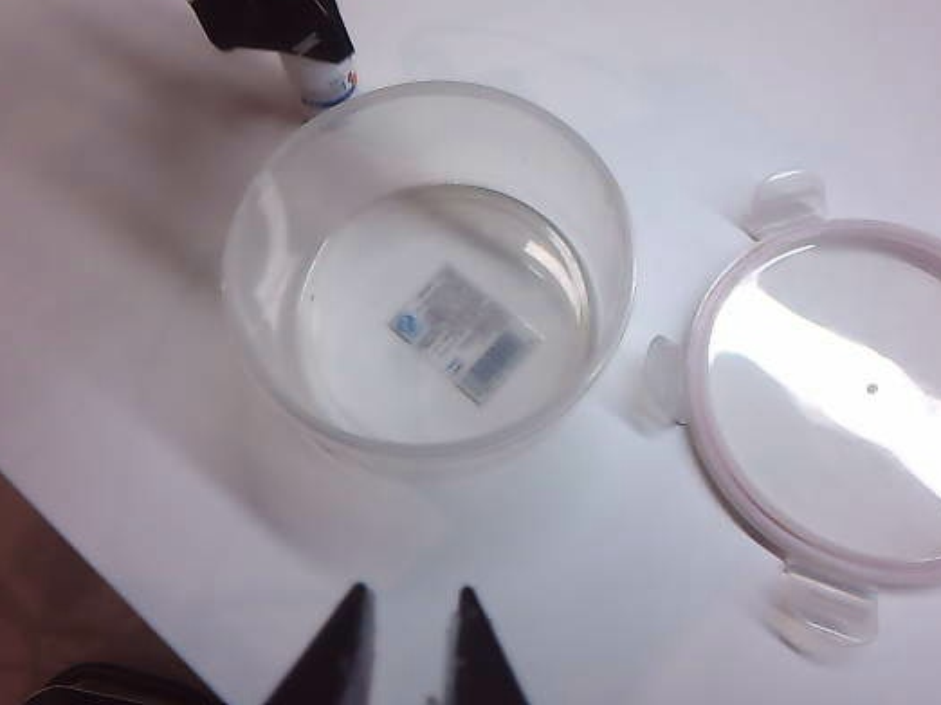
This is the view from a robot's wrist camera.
In the pointing direction, the distance still to close between the jaws and the bottle at column 327, row 80 is 31 centimeters.
To line the gripper up with the lid at column 880, row 401, it needs to move 17 centimeters right.
Laterally, the bottle at column 327, row 80 lies away from the gripper tips by 7 centimeters left.
